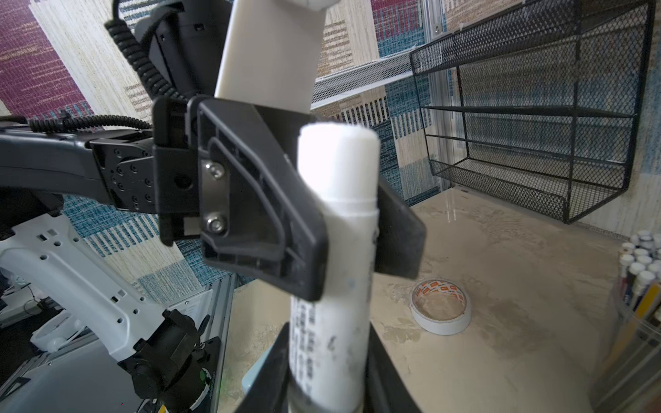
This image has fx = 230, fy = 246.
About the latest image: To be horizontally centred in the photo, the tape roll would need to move left.
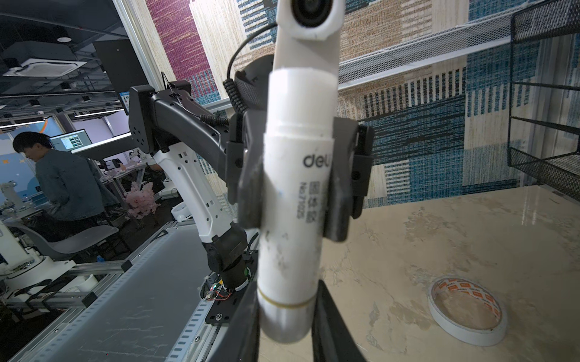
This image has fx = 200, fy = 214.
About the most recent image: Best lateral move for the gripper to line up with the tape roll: right.
